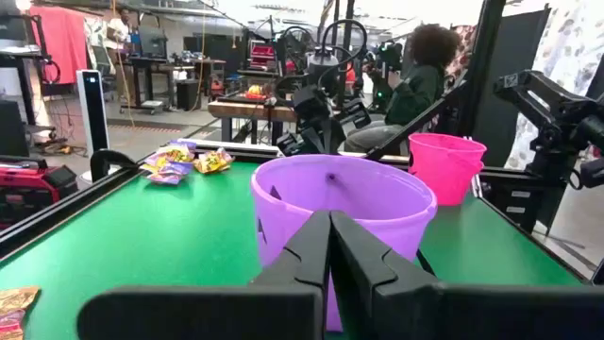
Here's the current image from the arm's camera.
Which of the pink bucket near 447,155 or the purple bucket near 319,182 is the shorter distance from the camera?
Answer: purple bucket
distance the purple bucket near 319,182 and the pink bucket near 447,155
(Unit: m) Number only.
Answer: 0.29
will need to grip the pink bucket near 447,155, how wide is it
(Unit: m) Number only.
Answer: 0.11
